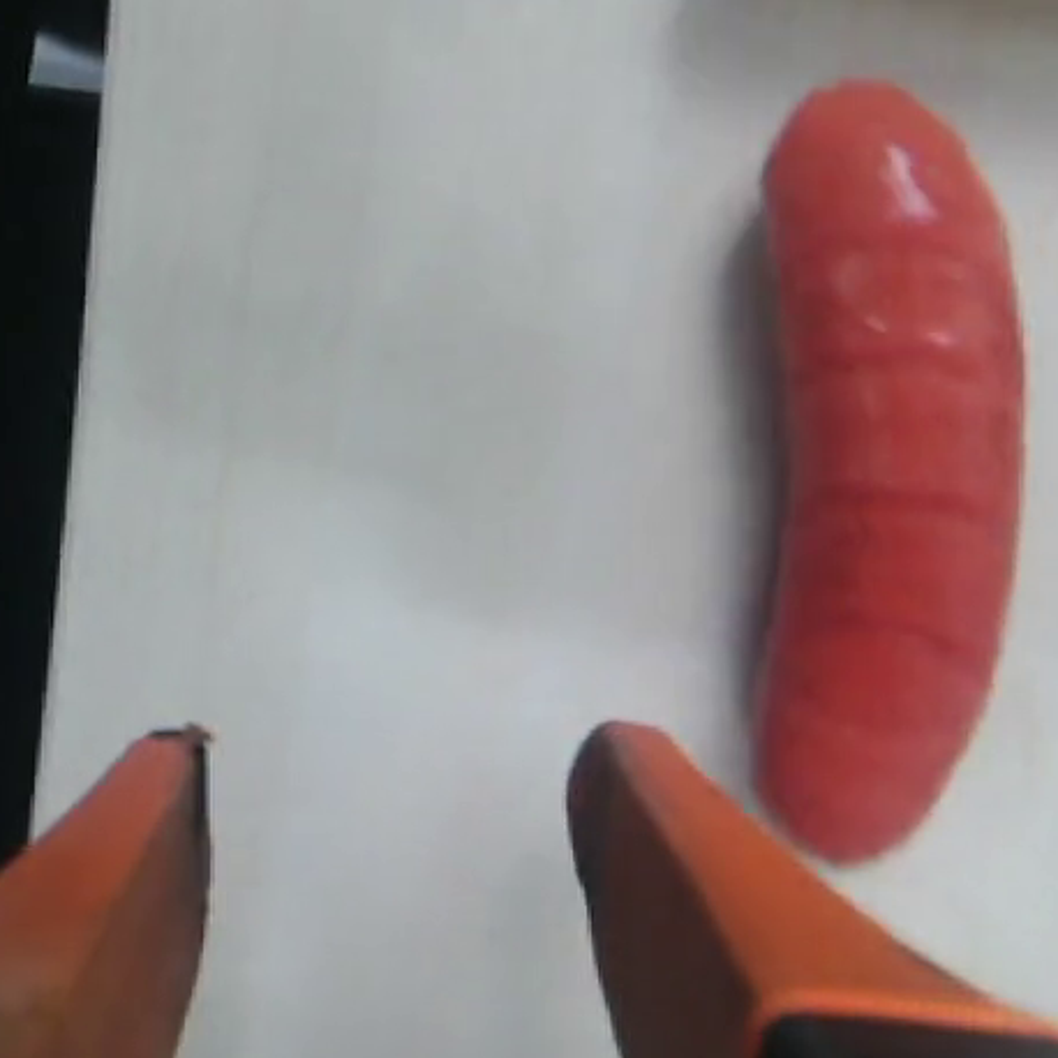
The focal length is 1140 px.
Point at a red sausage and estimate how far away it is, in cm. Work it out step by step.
Position in the image: (902, 333)
Edges: (887, 849), (896, 89)
Span in pixels = sqrt((896 - 887)^2 + (849 - 89)^2) = 760 px
True span ≈ 10.2 cm
Depth = focal length * true span / span in pixels = 1140 * 10.2 / 760 = 15.3 cm
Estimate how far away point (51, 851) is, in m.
0.089
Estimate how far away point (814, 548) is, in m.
0.152
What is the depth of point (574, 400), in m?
0.167
